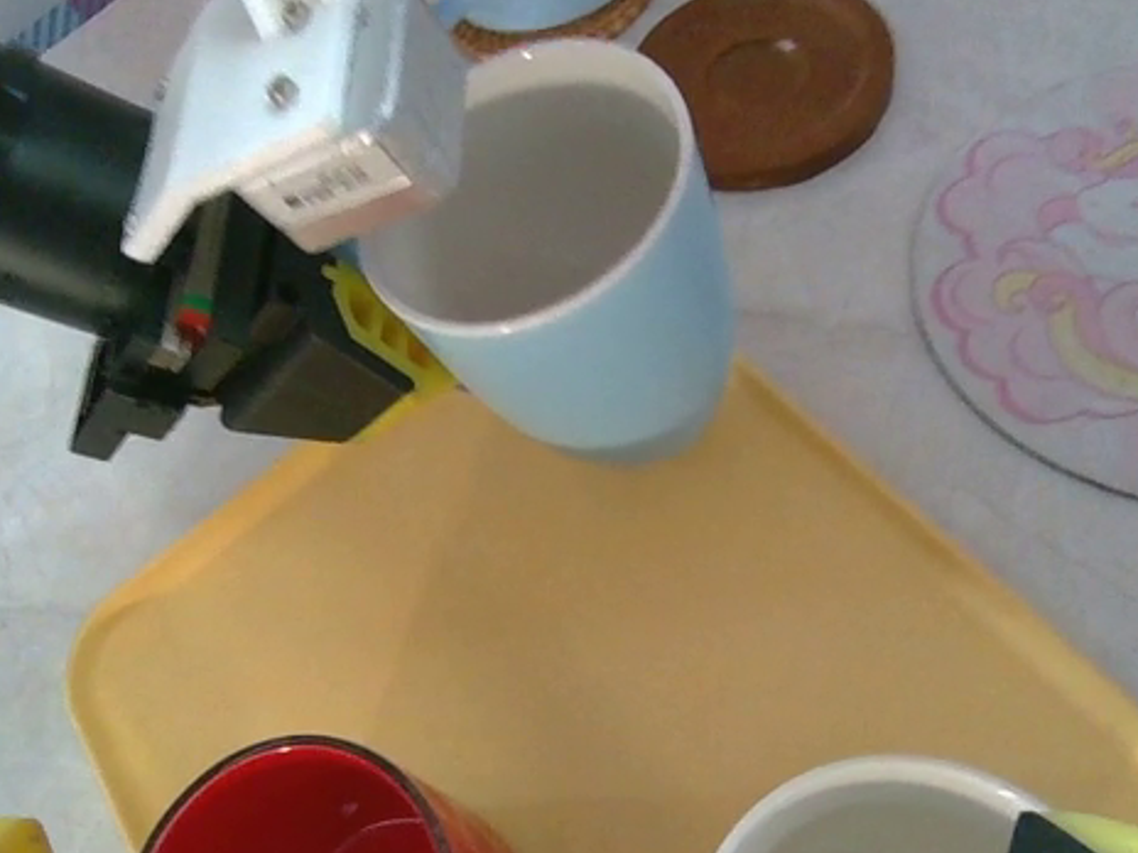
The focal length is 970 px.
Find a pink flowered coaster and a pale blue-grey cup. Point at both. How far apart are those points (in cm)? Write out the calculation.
Pink flowered coaster: pixel (1112, 248), depth ~ 32.7 cm
Pale blue-grey cup: pixel (602, 371), depth ~ 22.8 cm
Gap in the image plane ~ 19.2 cm
Depth gap = 32.7 - 22.8 = 9.9 cm
Total distance = sqrt(gap in the image plane**2 + depth gap**2) = sqrt(19.2**2 + 9.9**2) = 21.6 cm
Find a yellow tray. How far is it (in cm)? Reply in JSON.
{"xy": [607, 653], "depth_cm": 31.8}
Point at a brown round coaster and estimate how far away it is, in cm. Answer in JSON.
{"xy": [781, 60], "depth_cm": 39.7}
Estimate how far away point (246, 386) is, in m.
0.255
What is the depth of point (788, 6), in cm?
40.4
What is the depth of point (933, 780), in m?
0.186
